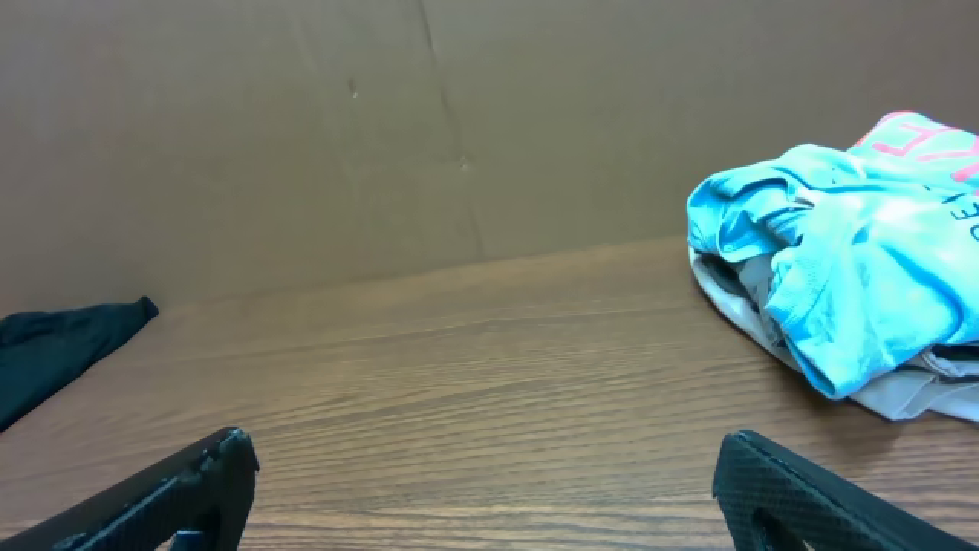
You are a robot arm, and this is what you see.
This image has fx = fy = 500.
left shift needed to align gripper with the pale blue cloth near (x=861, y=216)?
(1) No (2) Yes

(1)

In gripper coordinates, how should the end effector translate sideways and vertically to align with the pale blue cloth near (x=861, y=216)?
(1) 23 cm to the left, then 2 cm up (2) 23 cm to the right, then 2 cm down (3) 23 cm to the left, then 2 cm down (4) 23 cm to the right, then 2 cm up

(2)

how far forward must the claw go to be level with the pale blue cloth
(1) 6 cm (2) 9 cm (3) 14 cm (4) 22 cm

(4)

